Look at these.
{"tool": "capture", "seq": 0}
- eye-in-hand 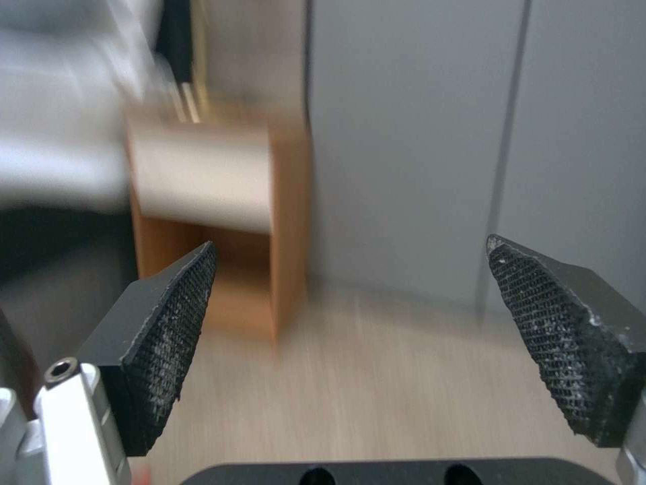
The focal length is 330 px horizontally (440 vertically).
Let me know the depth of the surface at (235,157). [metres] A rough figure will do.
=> 0.75
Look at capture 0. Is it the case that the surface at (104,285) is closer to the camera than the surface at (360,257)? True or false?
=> True.
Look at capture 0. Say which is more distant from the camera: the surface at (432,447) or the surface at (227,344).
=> surface at (227,344)
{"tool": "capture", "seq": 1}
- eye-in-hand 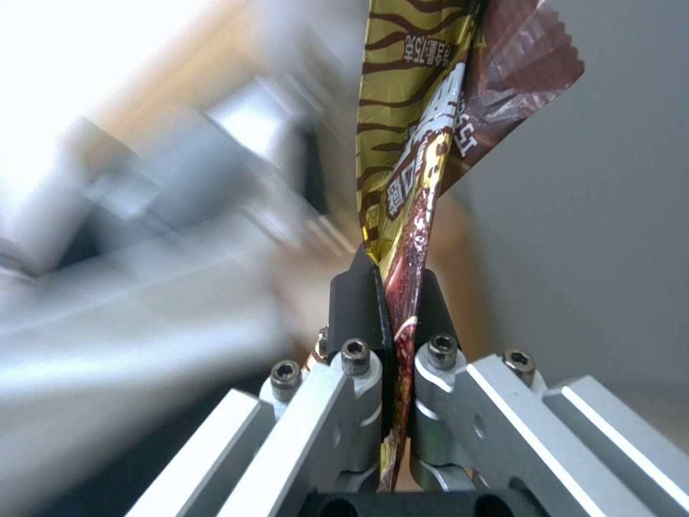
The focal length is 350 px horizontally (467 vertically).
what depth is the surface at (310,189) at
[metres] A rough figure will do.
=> 1.04
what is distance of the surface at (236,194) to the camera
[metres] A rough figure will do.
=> 0.84
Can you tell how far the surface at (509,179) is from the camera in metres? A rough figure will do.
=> 0.82
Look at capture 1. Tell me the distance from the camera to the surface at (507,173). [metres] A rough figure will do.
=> 0.82
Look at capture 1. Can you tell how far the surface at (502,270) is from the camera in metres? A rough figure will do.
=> 0.88
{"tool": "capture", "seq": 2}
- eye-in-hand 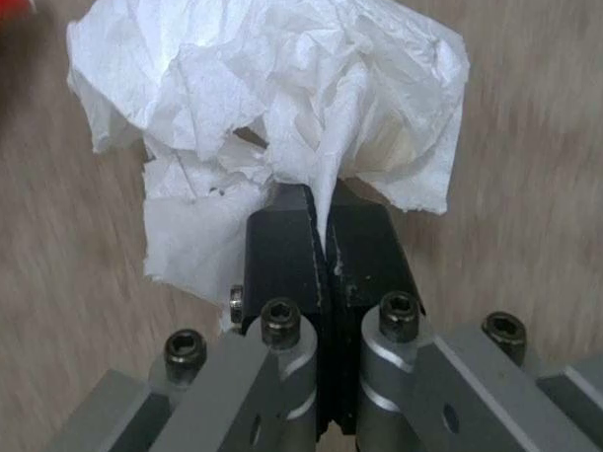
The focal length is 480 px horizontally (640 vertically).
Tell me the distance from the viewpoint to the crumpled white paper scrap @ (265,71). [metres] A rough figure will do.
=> 0.14
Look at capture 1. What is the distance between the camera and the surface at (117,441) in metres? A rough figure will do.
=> 0.62
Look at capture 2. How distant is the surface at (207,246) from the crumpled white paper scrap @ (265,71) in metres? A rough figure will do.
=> 0.04
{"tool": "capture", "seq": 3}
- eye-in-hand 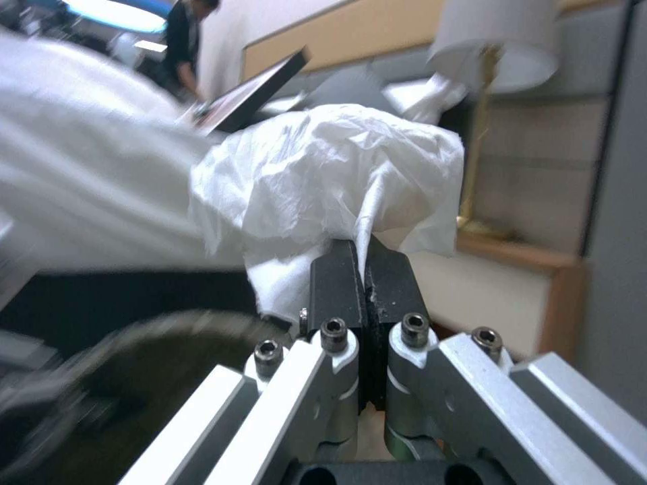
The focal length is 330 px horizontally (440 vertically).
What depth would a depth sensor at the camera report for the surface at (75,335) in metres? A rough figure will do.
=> 0.56
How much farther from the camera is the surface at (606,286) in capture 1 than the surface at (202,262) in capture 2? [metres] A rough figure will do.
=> 0.63
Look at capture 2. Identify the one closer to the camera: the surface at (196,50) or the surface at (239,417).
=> surface at (239,417)
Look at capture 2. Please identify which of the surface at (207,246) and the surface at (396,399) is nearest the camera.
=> surface at (396,399)
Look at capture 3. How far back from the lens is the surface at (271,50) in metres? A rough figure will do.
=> 1.99
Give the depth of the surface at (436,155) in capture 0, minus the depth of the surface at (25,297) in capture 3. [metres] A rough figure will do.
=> 0.39
